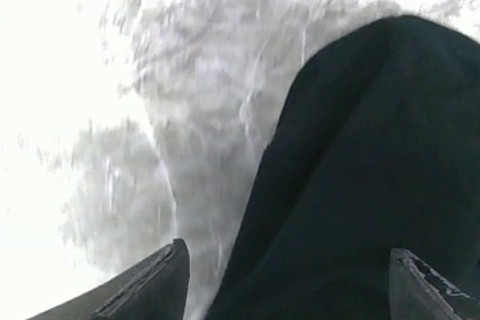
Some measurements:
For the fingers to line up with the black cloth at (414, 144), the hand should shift 1.7 inches to the right.
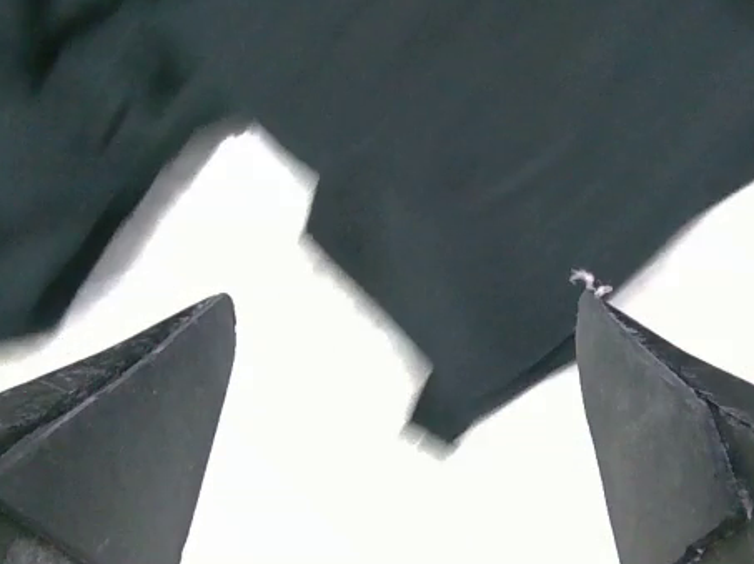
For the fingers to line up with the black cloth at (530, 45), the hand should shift 1.9 inches to the right.
